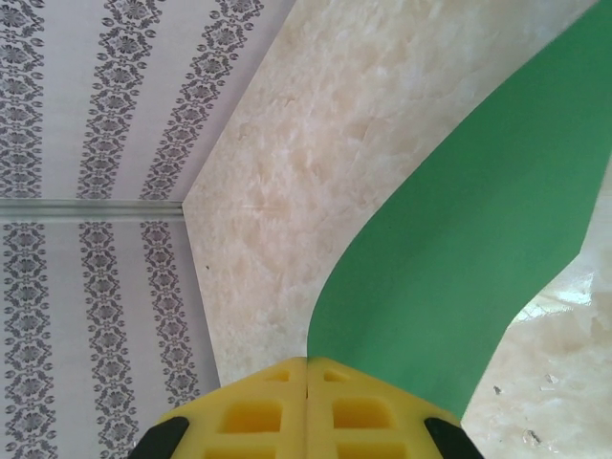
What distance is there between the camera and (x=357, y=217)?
462 millimetres

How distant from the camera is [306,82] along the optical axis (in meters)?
0.531

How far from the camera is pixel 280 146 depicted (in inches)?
23.16

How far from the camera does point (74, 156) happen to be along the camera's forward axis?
70.7 cm

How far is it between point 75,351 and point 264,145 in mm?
548

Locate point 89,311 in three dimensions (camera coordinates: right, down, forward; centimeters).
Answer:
(-45.0, 16.1, 77.2)

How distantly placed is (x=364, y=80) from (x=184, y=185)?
591mm

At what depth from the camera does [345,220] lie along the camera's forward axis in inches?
18.82

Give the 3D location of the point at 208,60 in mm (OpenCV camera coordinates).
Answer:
(-158, -280, 606)

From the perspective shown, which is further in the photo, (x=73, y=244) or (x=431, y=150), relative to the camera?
(x=73, y=244)

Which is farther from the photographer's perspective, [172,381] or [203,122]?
[172,381]

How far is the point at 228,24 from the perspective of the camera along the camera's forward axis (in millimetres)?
557

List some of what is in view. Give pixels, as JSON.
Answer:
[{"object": "paper", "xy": [478, 240]}]

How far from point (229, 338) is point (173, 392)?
6.84 inches

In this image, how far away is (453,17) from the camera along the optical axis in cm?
35.3

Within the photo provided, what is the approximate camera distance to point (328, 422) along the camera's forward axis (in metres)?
0.063

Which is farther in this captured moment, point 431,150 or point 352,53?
point 352,53

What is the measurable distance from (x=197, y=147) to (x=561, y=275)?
69.8cm
